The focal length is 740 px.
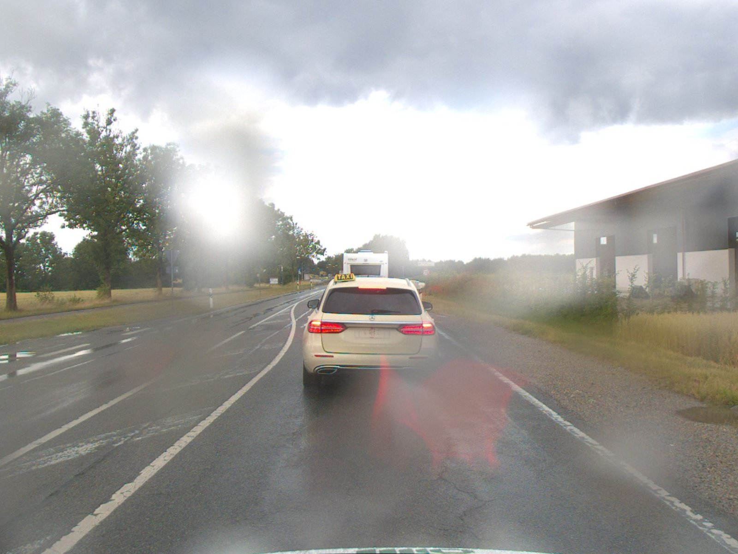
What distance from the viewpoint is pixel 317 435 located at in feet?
29.8

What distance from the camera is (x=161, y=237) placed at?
63.2 metres

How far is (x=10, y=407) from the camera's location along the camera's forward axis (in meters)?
8.49

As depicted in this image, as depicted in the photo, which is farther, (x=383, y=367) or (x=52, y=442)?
(x=383, y=367)

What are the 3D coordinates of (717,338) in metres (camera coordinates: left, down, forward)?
(-7.48, 1.25, 15.92)

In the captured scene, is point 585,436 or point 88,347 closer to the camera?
point 585,436

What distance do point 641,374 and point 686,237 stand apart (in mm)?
47070

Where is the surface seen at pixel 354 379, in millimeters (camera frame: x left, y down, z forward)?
(181, 1194, 9156)

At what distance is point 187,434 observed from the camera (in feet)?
23.8

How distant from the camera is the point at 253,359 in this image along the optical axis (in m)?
13.5

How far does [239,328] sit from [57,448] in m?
14.9

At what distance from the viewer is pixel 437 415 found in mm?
8856

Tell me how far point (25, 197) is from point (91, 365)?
26209 mm

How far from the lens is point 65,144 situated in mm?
36903

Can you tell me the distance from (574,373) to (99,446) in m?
8.28

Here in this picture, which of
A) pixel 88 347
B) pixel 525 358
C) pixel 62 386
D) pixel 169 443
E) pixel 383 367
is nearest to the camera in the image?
pixel 169 443

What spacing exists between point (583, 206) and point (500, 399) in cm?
5739

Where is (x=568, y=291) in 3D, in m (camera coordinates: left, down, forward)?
(-7.80, 0.53, 28.95)

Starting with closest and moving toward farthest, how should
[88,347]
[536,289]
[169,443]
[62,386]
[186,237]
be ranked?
[169,443] < [62,386] < [88,347] < [536,289] < [186,237]

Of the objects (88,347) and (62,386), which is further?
(88,347)

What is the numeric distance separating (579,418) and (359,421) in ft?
8.28

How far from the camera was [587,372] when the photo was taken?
12.7 meters

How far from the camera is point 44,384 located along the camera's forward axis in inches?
433
